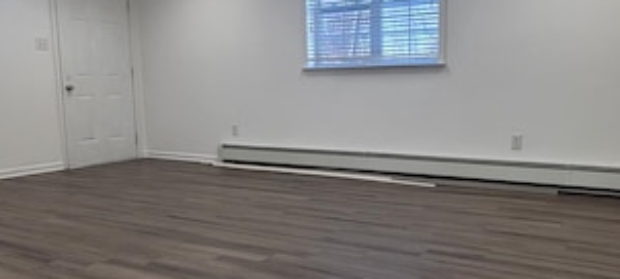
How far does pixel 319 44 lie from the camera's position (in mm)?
5499

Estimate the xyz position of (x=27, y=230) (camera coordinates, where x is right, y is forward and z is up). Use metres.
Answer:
(-1.79, 3.69, -0.59)

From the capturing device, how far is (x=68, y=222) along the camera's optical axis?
386 cm

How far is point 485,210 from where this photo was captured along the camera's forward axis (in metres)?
3.66

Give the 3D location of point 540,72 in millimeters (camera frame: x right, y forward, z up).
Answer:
(1969, 4201, 567)

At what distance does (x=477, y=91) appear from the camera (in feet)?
14.9

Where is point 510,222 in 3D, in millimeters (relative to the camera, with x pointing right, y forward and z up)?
(1335, 3310, -547)

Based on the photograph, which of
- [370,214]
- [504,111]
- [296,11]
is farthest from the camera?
[296,11]

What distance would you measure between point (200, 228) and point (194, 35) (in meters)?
3.56

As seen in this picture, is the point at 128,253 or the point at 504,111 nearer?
the point at 128,253

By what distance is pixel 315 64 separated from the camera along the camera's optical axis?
18.2ft

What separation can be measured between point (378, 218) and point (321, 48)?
243cm

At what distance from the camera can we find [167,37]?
6798mm

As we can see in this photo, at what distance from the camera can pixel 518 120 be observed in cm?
435

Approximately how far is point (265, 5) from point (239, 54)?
0.67 m

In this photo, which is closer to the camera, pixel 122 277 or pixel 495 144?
pixel 122 277

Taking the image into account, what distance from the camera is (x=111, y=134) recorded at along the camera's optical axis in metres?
6.87

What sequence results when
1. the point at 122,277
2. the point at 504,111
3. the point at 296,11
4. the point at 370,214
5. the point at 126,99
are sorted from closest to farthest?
the point at 122,277 → the point at 370,214 → the point at 504,111 → the point at 296,11 → the point at 126,99

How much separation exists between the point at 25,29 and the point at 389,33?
150 inches

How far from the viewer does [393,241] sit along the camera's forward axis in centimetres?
306

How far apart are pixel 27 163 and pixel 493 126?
485cm

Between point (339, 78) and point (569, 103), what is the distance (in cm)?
226

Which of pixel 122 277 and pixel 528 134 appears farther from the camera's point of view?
pixel 528 134
